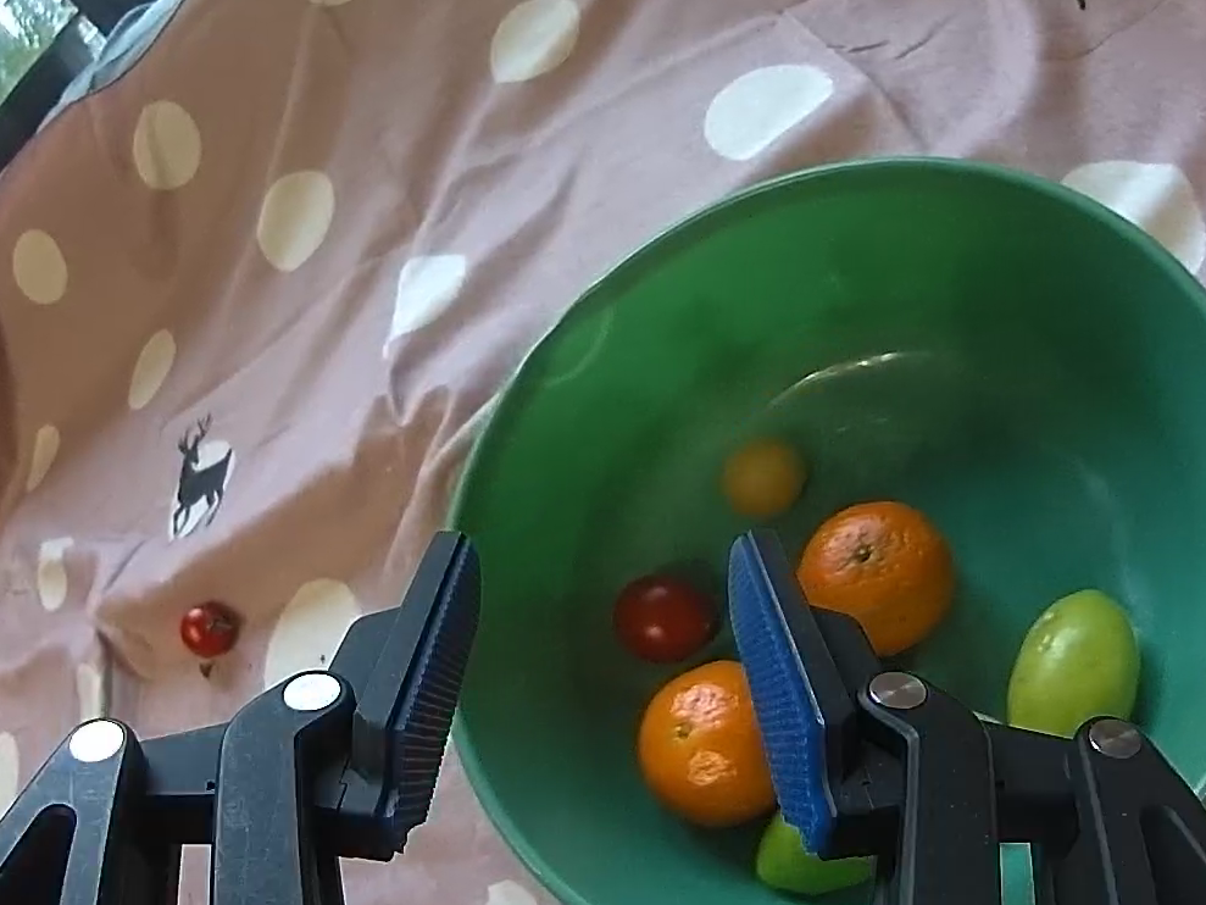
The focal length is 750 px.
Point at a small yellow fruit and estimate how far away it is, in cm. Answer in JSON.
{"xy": [765, 475], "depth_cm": 23.2}
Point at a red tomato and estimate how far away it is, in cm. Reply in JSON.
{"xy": [665, 618], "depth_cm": 21.5}
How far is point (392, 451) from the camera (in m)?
0.302
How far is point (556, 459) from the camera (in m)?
0.227
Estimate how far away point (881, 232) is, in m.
0.209
